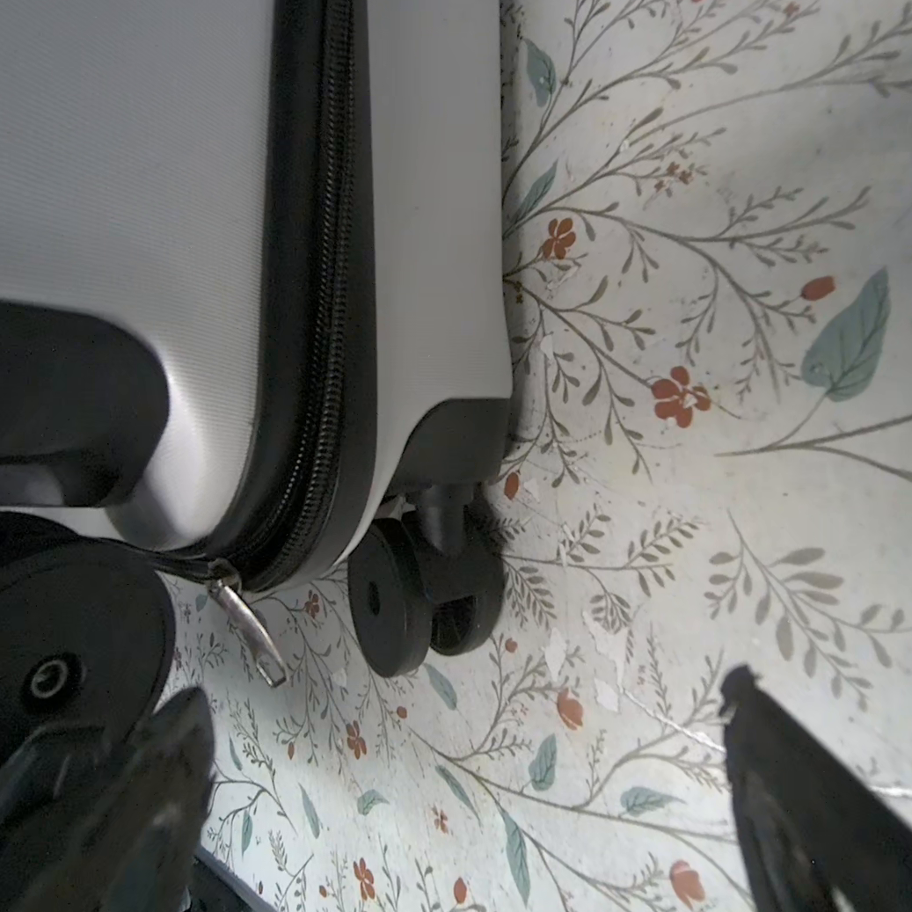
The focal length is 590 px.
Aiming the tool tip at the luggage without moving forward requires 3 inches to the left and 2 inches up.
